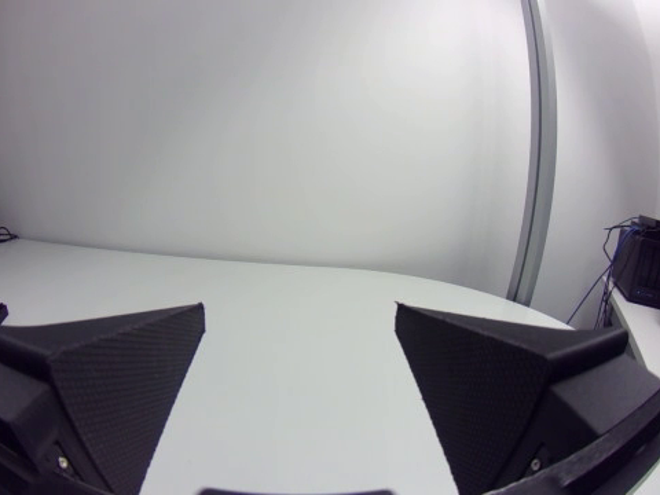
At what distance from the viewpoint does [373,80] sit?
706mm

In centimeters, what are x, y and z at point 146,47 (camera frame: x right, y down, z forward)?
(-48.4, -53.6, 60.5)

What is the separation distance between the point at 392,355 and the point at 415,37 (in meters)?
0.77

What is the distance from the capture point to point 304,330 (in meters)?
0.48

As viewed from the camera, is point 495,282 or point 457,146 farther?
point 495,282

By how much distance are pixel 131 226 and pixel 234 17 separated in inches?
24.90

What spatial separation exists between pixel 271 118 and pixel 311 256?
0.36 m

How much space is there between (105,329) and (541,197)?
29.52 inches

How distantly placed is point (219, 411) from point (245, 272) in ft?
1.44

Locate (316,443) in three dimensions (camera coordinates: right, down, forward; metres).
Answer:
(-0.009, 0.188, 0.258)

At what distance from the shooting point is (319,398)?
32.7 cm

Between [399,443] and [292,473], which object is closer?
[292,473]

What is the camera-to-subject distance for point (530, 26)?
489 millimetres

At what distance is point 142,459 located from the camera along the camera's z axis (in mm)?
61

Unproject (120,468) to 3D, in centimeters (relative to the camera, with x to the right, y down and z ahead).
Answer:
(-5.1, 5.7, 5.1)

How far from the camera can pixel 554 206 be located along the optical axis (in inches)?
33.18

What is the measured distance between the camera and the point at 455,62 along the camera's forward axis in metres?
0.71

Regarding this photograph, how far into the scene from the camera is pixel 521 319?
1.776 feet

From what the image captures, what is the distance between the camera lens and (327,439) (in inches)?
10.44

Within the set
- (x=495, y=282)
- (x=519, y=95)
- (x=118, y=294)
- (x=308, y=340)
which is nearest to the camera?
(x=308, y=340)

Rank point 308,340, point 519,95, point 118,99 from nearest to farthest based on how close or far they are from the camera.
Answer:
point 308,340, point 118,99, point 519,95

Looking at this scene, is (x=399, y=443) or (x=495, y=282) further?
(x=495, y=282)

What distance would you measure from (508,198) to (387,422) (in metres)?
0.79
